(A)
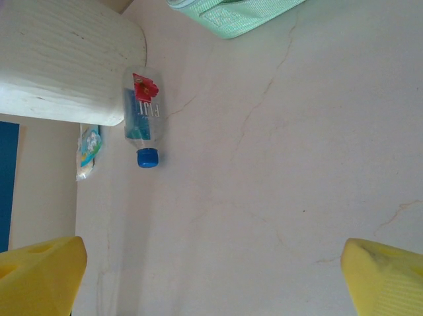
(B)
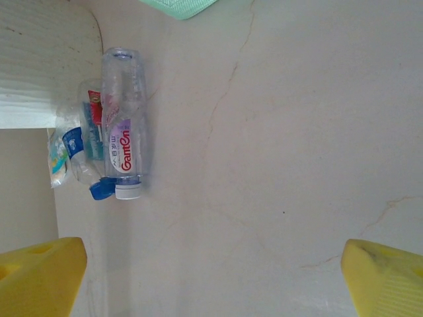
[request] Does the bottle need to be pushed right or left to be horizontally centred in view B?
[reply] right
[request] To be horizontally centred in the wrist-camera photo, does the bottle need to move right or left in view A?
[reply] right
